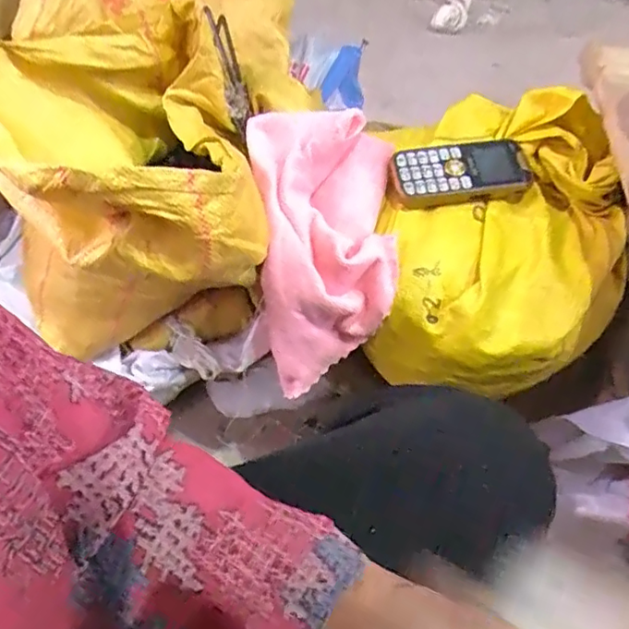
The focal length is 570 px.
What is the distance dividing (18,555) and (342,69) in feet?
2.262

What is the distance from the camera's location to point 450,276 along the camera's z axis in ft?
1.594

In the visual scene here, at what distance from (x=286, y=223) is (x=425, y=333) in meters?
0.152

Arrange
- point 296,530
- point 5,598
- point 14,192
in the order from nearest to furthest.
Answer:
point 5,598, point 296,530, point 14,192

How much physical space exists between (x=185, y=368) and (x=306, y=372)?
0.436ft

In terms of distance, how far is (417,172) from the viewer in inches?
20.21

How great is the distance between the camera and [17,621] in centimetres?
24.4

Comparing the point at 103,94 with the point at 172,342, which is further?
the point at 172,342

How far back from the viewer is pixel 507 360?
482mm

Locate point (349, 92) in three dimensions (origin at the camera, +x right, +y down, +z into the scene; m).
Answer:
(0.048, -0.305, 0.777)

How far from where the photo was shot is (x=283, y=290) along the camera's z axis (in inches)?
18.94

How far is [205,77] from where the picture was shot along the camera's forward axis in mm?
496

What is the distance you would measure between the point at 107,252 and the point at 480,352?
0.307 m

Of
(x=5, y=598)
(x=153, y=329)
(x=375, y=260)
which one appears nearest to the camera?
(x=5, y=598)

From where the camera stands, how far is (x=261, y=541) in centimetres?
27.6

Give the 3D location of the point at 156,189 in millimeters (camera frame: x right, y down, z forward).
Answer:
(-91, -72, 325)

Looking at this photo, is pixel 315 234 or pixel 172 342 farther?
pixel 172 342

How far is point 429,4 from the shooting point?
5.575 feet

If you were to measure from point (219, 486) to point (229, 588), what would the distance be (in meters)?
0.054

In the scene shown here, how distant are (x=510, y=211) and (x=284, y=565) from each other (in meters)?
0.390

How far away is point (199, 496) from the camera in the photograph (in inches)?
11.72

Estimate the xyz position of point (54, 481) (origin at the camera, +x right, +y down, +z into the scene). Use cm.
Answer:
(-12.4, 8.0, 27.1)

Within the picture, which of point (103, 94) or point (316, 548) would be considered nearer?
point (316, 548)
